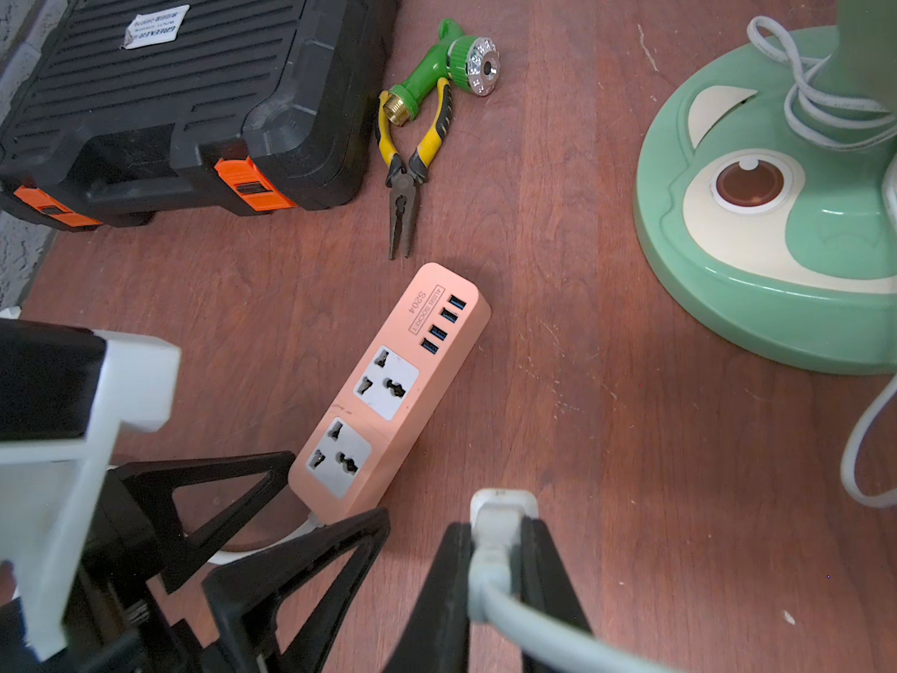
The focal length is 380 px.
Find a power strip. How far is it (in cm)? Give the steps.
Location: (357, 447)
Edge pixels: (352, 374), (427, 421)
Size in the image = √((427 − 352)² + (421 − 374)²) = 89 px
True size ≈ 5.6 cm
Distance = focal length × true size / size in the image = 380 × 5.6 / 89 = 23.9 cm
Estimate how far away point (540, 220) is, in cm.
28.9
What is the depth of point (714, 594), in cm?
19.5
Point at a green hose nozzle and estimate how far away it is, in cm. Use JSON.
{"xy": [462, 59], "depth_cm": 31.5}
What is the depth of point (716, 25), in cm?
31.3
